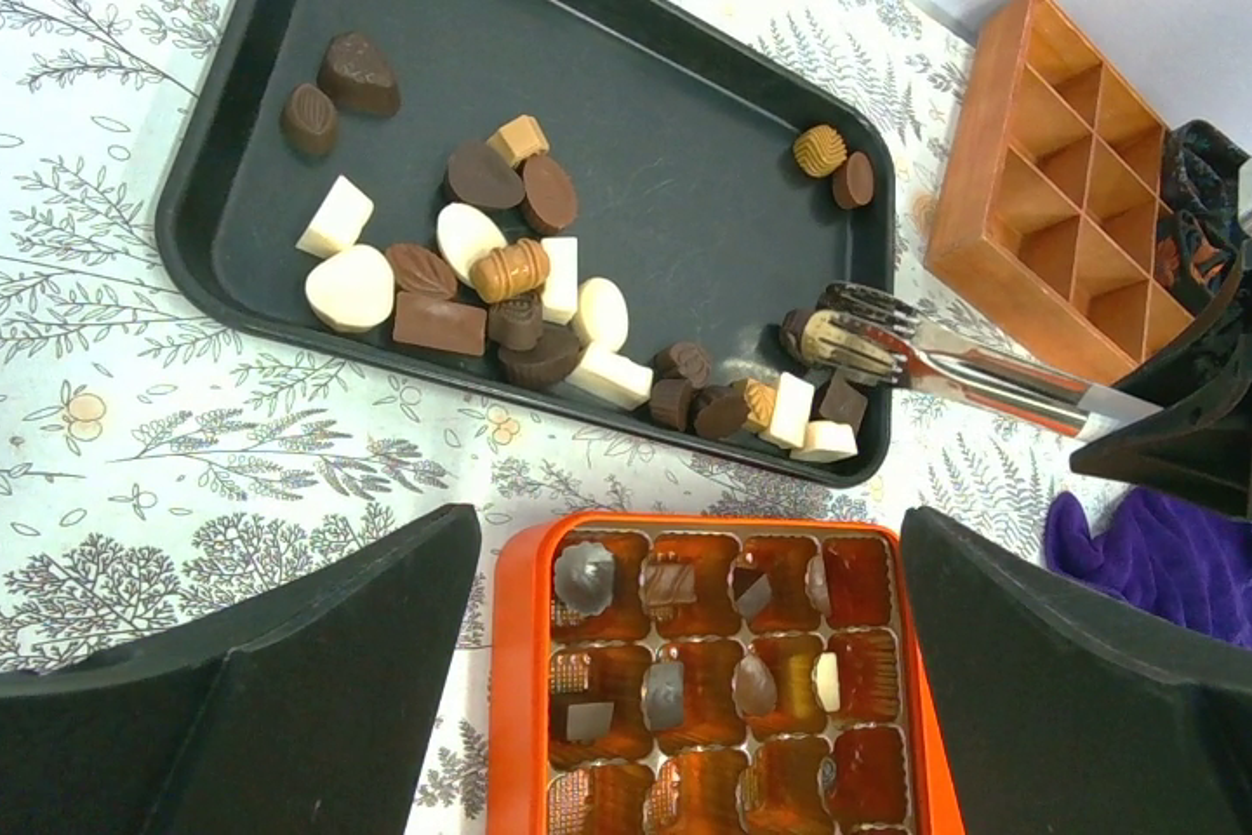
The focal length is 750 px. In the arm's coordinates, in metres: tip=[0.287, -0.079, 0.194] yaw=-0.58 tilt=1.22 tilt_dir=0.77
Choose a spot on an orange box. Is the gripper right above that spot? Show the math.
Orange box: at (618, 774)
Where the gripper would land: (460, 582)
Gap right in the picture ≈ 0.058 m
Gap up in the picture ≈ -0.073 m
Picture right, in the arm's axes = (cos(yaw), sin(yaw)) = (cos(-0.58), sin(-0.58)) = (0.836, -0.548)
Picture up, in the arm's axes = (-sin(yaw), cos(yaw)) = (0.548, 0.836)
Move = gap right * picture right + gap up * picture up = 0.058 * (0.836, -0.548) + (-0.073) * (0.548, 0.836) = (0.008, -0.093) m
Target = tip + move = (0.287, -0.079) + (0.008, -0.093) = (0.295, -0.172) m
Distance to move = sqrt(0.008^2 + (-0.093)^2) = 0.093 m
Lined up (within 0.02 m)? 0.093 >= 0.02, so no
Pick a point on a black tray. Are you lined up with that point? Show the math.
Black tray: at (720, 235)
Where the gripper would land: (460, 582)
Gap right in the picture ≈ 0.122 m
Gap up in the picture ≈ 0.191 m
Picture right, in the arm's axes = (cos(yaw), sin(yaw)) = (cos(-0.58), sin(-0.58)) = (0.836, -0.548)
Picture up, in the arm's axes = (-sin(yaw), cos(yaw)) = (0.548, 0.836)
Move = gap right * picture right + gap up * picture up = 0.122 * (0.836, -0.548) + 0.191 * (0.548, 0.836) = (0.207, 0.093) m
Target = tip + move = (0.287, -0.079) + (0.207, 0.093) = (0.494, 0.014) m
Distance to move = sqrt(0.207^2 + 0.093^2) = 0.227 m
Lined up (within 0.02 m)? 0.227 >= 0.02, so no
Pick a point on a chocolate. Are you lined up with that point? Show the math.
Chocolate: at (310, 113)
Where the gripper would land: (460, 582)
Gap right in the picture ≈ -0.080 m
Gap up in the picture ≈ 0.179 m
Picture right, in the arm's axes = (cos(yaw), sin(yaw)) = (cos(-0.58), sin(-0.58)) = (0.836, -0.548)
Picture up, in the arm's axes = (-sin(yaw), cos(yaw)) = (0.548, 0.836)
Move = gap right * picture right + gap up * picture up = -0.080 * (0.836, -0.548) + 0.179 * (0.548, 0.836) = (0.031, 0.193) m
Target = tip + move = (0.287, -0.079) + (0.031, 0.193) = (0.318, 0.114) m
Distance to move = sqrt(0.031^2 + 0.193^2) = 0.195 m
Lined up (within 0.02 m)? 0.195 >= 0.02, so no
